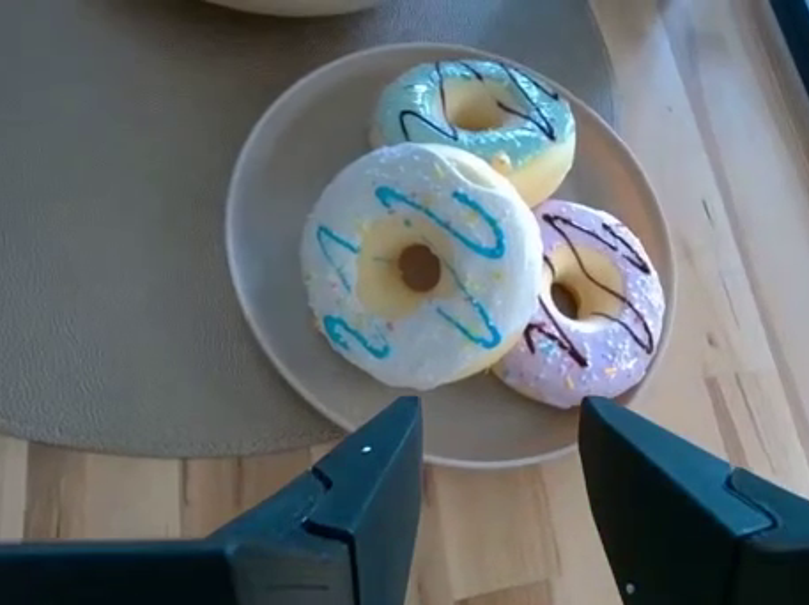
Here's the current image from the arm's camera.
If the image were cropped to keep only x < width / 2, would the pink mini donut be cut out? yes
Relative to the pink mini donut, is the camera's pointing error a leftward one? yes
